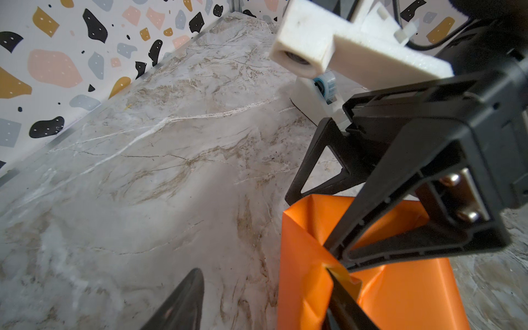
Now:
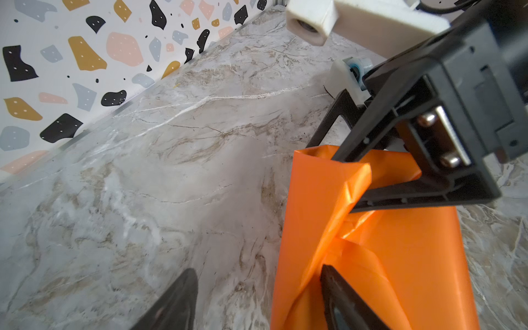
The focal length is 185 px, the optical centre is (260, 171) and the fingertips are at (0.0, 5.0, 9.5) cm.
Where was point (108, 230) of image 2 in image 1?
[51, 303]
